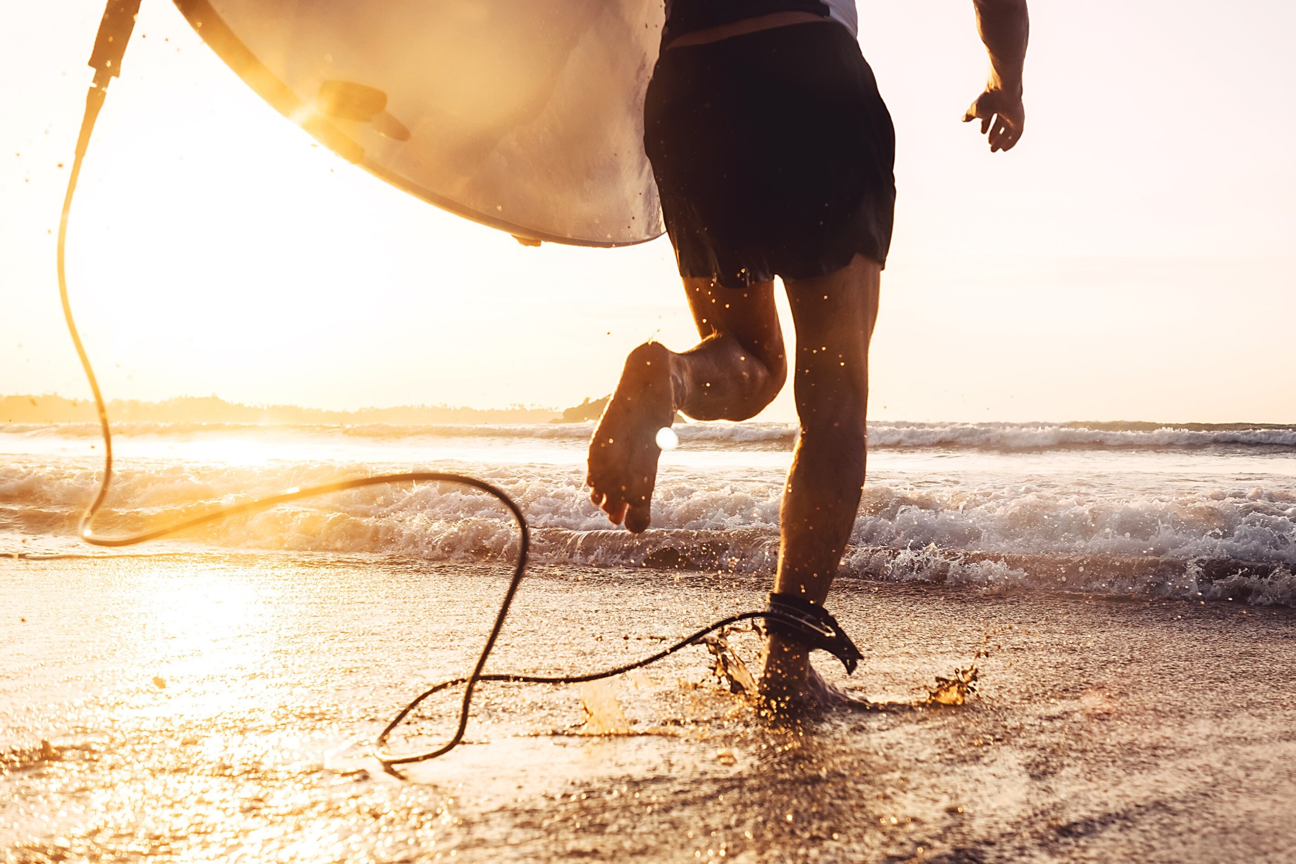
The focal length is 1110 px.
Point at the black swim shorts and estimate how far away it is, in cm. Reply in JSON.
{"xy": [771, 155], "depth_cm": 158.4}
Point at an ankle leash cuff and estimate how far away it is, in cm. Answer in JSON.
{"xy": [810, 627], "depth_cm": 152.2}
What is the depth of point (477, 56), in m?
2.155
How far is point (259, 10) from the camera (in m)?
1.853
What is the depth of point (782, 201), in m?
1.574
